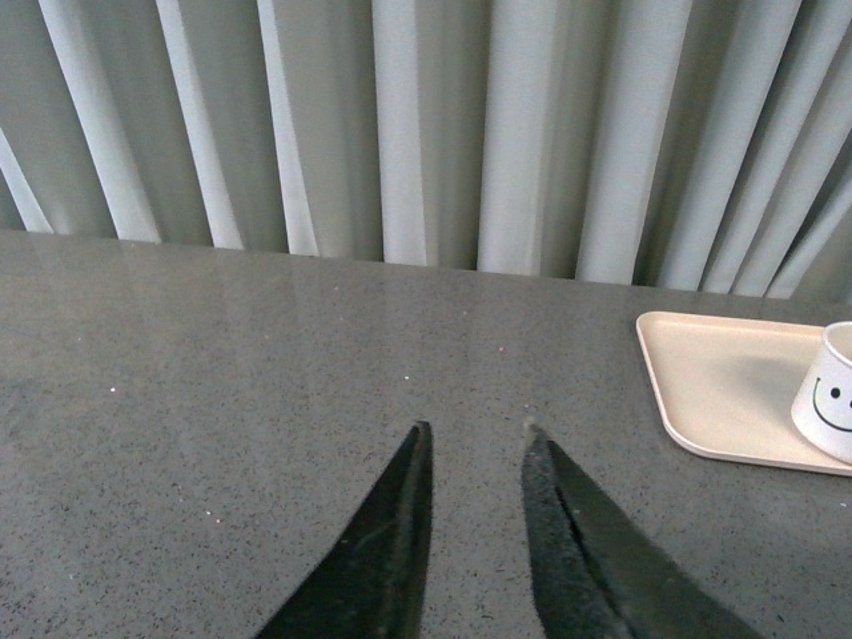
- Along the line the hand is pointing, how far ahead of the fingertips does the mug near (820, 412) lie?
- Around 24.9 centimetres.
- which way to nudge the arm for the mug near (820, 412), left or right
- Right.
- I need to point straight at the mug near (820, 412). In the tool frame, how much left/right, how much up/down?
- 30.5 centimetres right / 19.7 centimetres down.
